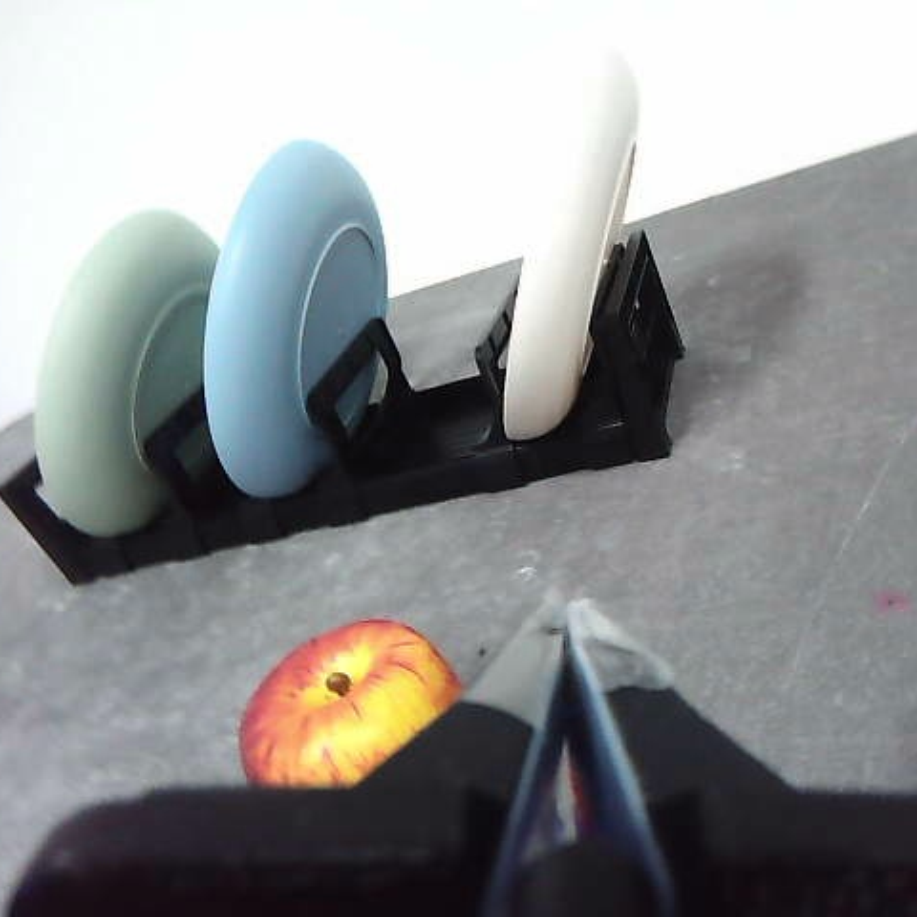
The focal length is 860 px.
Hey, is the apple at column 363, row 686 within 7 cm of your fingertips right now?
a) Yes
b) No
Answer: b
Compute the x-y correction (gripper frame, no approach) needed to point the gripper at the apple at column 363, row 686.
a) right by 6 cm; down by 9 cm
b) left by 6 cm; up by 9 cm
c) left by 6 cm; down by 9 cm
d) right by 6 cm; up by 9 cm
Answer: c
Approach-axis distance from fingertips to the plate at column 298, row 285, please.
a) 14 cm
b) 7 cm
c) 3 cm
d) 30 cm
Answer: d
